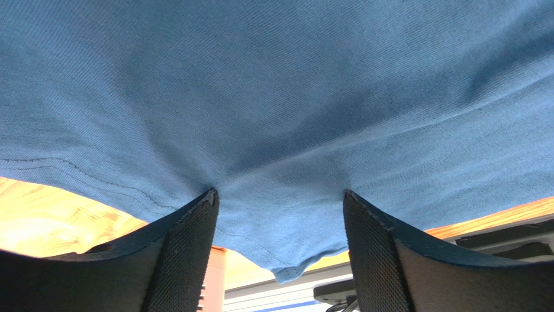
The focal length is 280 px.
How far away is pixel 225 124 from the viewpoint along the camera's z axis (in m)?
0.11

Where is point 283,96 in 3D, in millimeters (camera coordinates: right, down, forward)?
(1, -22, 101)

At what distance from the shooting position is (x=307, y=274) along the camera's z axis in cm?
26.2

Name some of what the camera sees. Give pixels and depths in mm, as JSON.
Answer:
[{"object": "cloth", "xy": [292, 84], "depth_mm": 97}]

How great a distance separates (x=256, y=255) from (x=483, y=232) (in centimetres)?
16.6

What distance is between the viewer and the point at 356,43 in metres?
0.09

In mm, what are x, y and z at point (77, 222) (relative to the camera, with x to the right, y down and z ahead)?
(-132, 41, 180)

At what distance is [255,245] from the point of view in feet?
0.63

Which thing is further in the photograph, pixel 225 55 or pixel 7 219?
pixel 7 219

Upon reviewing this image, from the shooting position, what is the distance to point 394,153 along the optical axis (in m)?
0.12

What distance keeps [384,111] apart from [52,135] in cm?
13.3

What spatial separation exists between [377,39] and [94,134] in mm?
114

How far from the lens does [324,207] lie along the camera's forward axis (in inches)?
6.21

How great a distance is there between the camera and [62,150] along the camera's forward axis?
12.1 centimetres

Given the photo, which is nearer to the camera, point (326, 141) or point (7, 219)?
point (326, 141)

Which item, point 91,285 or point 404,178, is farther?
point 404,178

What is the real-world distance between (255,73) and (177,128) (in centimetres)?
4.1

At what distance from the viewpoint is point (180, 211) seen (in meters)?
0.11
